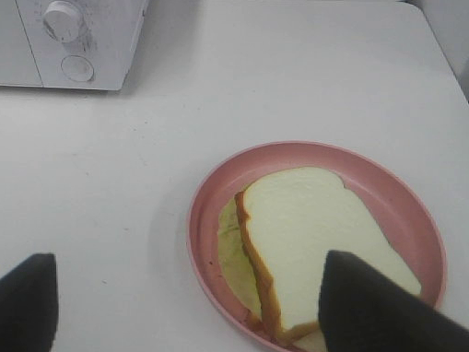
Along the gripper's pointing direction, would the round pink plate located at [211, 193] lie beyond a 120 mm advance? yes
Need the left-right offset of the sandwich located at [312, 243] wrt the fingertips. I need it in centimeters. 9.8 cm to the right
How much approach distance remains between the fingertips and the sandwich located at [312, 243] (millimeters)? 201 mm
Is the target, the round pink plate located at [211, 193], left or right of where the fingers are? right
